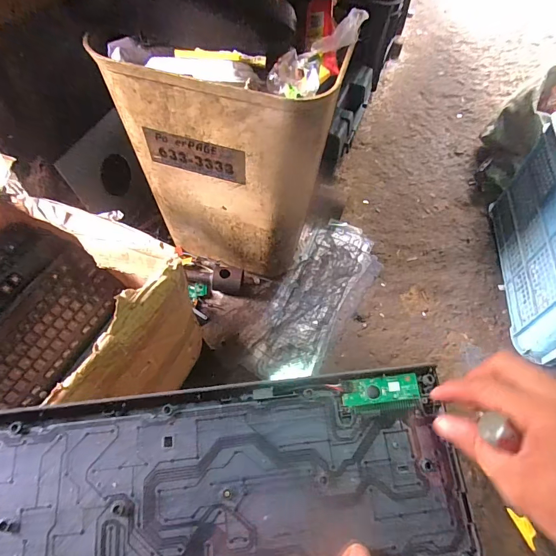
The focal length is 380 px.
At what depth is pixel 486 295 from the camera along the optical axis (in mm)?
955

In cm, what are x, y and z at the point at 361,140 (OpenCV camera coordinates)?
(26.5, -43.4, 119.9)

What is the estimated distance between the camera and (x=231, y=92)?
0.497 metres

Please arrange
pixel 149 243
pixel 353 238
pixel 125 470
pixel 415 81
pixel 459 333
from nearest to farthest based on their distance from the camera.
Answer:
pixel 125 470, pixel 149 243, pixel 459 333, pixel 353 238, pixel 415 81

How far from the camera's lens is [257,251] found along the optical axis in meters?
0.823

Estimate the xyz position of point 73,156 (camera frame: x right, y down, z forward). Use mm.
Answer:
(-426, -254, 795)

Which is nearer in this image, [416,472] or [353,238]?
[416,472]

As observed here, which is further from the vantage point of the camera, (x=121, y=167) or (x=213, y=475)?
(x=121, y=167)

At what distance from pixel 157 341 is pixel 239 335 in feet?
1.140

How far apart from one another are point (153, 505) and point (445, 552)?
214 millimetres

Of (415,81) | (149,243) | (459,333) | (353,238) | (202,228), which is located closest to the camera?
(149,243)

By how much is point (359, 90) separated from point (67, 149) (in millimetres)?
814

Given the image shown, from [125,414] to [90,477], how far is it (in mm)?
47

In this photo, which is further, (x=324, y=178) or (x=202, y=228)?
(x=324, y=178)

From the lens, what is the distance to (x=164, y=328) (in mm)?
527

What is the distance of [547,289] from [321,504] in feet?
2.474

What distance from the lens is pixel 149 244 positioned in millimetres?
541

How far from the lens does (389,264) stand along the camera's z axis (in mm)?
985

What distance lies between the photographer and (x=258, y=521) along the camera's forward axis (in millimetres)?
274

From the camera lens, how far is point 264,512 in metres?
0.276

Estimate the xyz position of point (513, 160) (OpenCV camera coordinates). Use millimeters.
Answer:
(657, -328, 1059)

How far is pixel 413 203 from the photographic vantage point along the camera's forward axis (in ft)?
3.561

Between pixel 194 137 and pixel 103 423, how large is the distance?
0.441m
